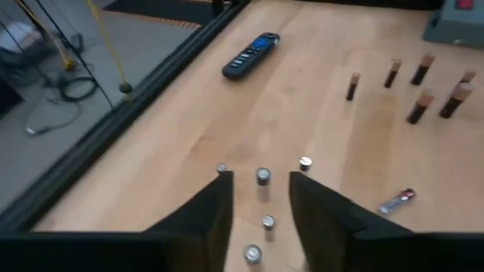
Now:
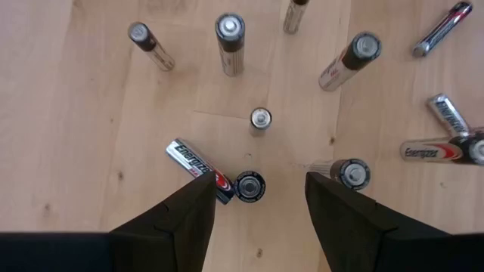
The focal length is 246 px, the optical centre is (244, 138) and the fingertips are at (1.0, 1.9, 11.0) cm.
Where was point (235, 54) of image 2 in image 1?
[264, 187]
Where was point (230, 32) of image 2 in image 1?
[263, 175]
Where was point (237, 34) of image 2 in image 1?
[266, 177]
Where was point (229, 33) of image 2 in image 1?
[262, 176]
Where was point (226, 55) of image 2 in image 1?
[260, 187]
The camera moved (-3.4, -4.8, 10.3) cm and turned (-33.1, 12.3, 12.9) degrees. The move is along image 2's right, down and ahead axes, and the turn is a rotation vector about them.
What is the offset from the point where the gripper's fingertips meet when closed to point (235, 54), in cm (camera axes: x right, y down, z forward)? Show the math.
In image 1: (264, 187)
Lens distortion: small
Corrected for the turn = (264, 187) rotated by (33.1, -12.3, -12.9) degrees = (203, 40)
Shift in x = 203 − 235 = -32 px
Pixels from centre = 203 − 244 = -41 px
Depth = (focal length × move right − pixels from centre × move ahead) ÷ shift = (246 × (-3.4) − (-41) × 10.3) ÷ (-32) = (-836.4 − (-422.3)) ÷ (-32) = -414.1 ÷ (-32) = 12.9 cm
Right of the camera = (x − centre x) × depth ÷ focal length = (235 − 244) × 12.9 ÷ 246 = -0.5 cm
Down from the camera = (y − centre y) × depth ÷ focal length = (54 − 138) × 12.9 ÷ 246 = -4.4 cm
From the fingertips = (right, down, depth) − fingertips = (-0.5, -4.4, 12.9) − (1.0, 1.9, 11.0) = (-1.5, -6.3, 1.9) cm
Would the fingertips close on that exact spot? no
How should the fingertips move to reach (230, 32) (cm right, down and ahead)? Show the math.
In image 1: (263, 175)
Lens distortion: small
Corrected for the turn = (263, 175) rotated by (33.1, -12.3, -12.9) degrees = (199, 27)
Shift in x = 199 − 230 = -31 px
Pixels from centre = 199 − 244 = -45 px
Depth = (focal length × move right − pixels from centre × move ahead) ÷ shift = (246 × (-3.4) − (-45) × 10.3) ÷ (-31) = (-836.4 − (-463.5)) ÷ (-31) = -372.9 ÷ (-31) = 12.0 cm
Right of the camera = (x − centre x) × depth ÷ focal length = (230 − 244) × 12.0 ÷ 246 = -0.7 cm
Down from the camera = (y − centre y) × depth ÷ focal length = (32 − 138) × 12.0 ÷ 246 = -5.2 cm
From the fingertips = (right, down, depth) − fingertips = (-0.7, -5.2, 12.0) − (1.0, 1.9, 11.0) = (-1.7, -7.1, 1.0) cm
Would the fingertips close on that exact spot? no
